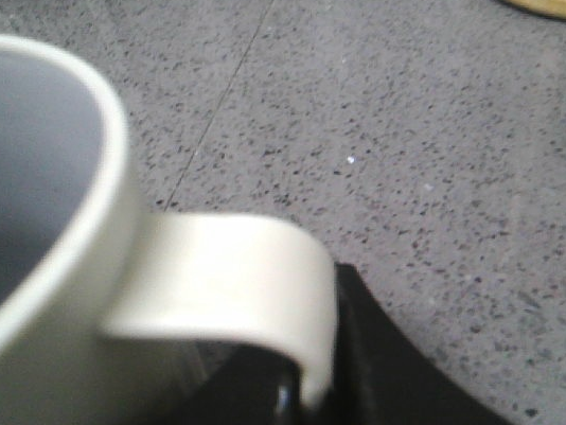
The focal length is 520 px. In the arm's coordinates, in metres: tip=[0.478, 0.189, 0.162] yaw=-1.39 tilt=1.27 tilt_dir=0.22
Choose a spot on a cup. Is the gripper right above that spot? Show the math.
Cup: at (101, 290)
Spot straight below the gripper: (337, 368)
Error right in the image ≈ -0.021 m
Error up in the image ≈ -0.031 m (measured parallel to the ground, though from here the point appears above the landing spot)
Image right, in the arm's axes = (cos(yaw), sin(yaw)) = (cos(-1.39), sin(-1.39)) = (0.180, -0.984)
Image up, in the arm's axes = (-sin(yaw), cos(yaw)) = (0.984, 0.180)
Move = error right · image right + error up · image up = -0.021 · (0.180, -0.984) + (-0.031) · (0.984, 0.180) = (-0.034, 0.015) m
Goal = tip + move = (0.478, 0.189) + (-0.034, 0.015) = (0.444, 0.204) m
Length of the move = √((-0.034)² + 0.015²) = 0.037 m
Lined up (within 0.02 m)? 0.037 ≥ 0.02, so no
